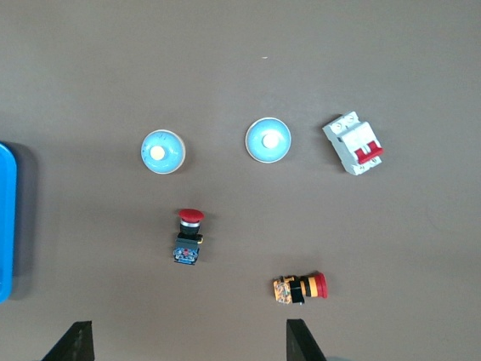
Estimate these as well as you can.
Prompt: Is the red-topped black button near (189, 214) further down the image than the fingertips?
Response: no

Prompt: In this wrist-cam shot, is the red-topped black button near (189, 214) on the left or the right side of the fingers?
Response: left

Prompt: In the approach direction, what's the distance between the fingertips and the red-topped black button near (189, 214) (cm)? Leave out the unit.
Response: 32.1

